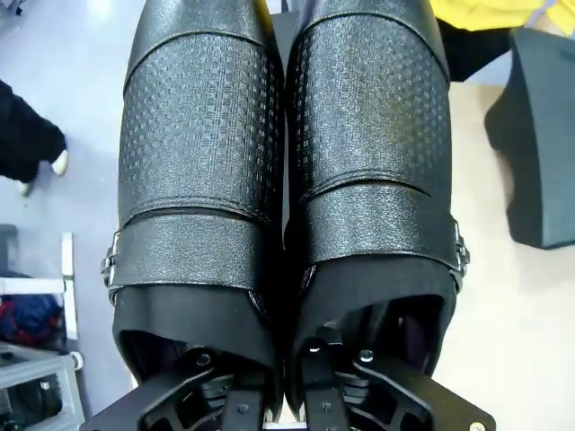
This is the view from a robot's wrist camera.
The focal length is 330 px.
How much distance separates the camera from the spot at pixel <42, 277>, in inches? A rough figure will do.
52 in.
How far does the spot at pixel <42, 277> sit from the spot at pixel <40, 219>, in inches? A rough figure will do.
12 in.
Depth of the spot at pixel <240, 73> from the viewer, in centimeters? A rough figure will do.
12 cm.
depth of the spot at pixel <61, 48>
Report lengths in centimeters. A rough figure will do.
155 cm.
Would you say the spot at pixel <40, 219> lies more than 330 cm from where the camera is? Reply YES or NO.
NO.
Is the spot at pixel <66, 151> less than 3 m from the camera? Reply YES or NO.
YES.
